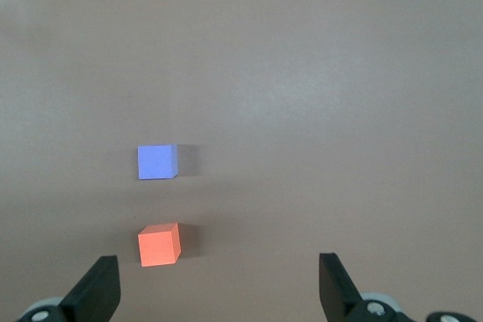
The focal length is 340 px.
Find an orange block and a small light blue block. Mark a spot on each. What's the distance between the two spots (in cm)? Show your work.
Orange block: at (158, 240), depth ≈ 61.8 cm
Small light blue block: at (156, 159), depth ≈ 61.2 cm
Gap in the image plane ≈ 14.9 cm
Depth gap = 61.8 − 61.2 = 0.6 cm
Straight-line distance = √(gap in the image plane² + depth gap²) = √(14.9² + 0.6²) = 14.9 cm
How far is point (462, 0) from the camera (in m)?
0.654
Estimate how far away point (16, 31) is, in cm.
66.8
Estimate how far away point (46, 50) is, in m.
0.668
